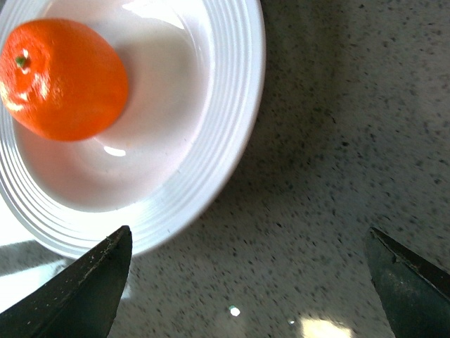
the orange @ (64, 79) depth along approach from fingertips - 78 mm
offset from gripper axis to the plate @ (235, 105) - left 3 mm, up 29 mm
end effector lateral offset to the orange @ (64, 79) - left 95 mm
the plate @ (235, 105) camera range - 137 mm
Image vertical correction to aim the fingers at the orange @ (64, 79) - up
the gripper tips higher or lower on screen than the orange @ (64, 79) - lower
